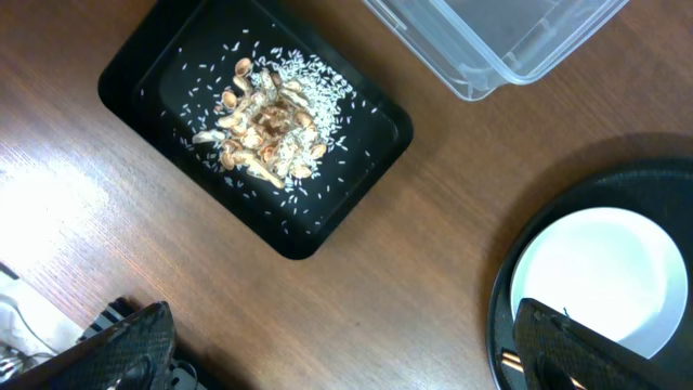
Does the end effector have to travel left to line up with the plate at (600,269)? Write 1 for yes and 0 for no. 0
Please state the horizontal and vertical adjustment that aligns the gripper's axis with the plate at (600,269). Right 27.3 cm and down 16.4 cm
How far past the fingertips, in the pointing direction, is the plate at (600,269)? About 23.3 cm
